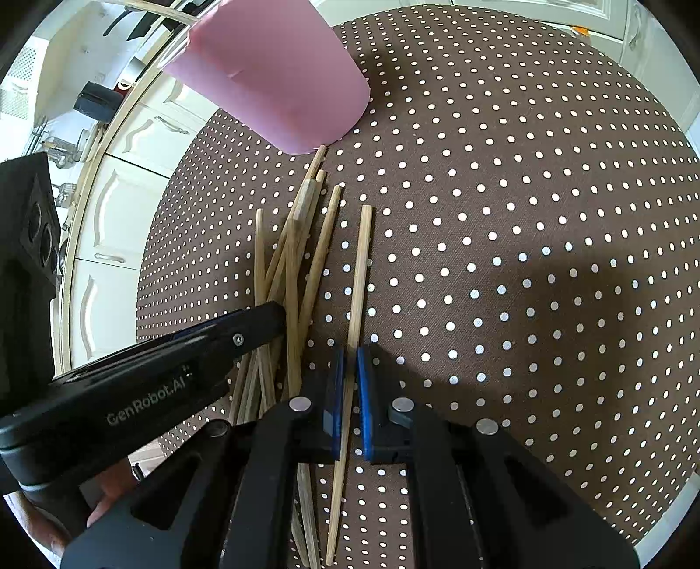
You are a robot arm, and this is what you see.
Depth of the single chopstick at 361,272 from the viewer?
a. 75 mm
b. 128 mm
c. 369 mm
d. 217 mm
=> b.
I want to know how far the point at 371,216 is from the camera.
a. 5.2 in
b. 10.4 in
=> a.
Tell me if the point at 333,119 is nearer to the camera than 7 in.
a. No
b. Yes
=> b.
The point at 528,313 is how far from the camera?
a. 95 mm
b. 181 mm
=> a.
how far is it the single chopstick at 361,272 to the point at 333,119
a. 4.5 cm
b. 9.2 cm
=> b.
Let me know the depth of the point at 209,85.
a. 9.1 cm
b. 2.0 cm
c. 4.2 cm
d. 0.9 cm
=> a.
